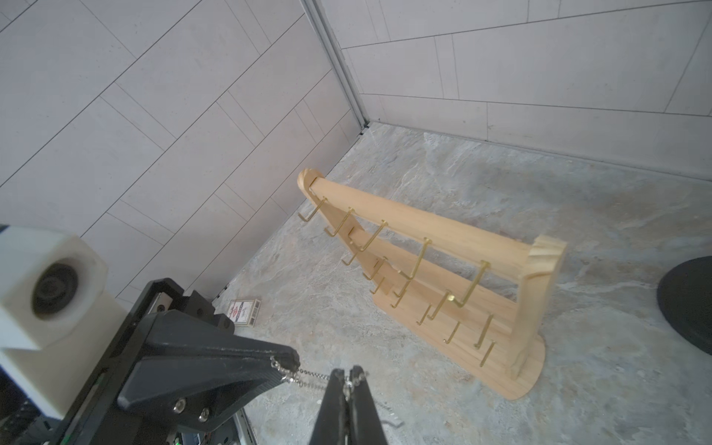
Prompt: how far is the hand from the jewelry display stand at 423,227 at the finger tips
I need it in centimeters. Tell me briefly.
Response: My estimate: 11.4 cm.

